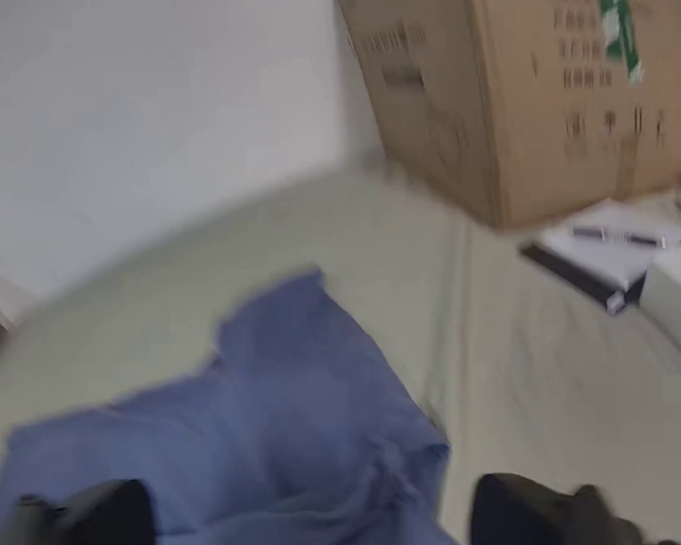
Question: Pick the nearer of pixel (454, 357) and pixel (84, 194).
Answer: Pixel (454, 357).

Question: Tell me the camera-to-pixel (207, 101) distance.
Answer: 33.0 inches.

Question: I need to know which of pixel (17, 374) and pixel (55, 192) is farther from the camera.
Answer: Pixel (55, 192).

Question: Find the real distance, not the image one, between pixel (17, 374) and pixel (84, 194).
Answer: 22.0 inches.

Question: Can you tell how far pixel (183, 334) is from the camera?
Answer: 19.0 inches.

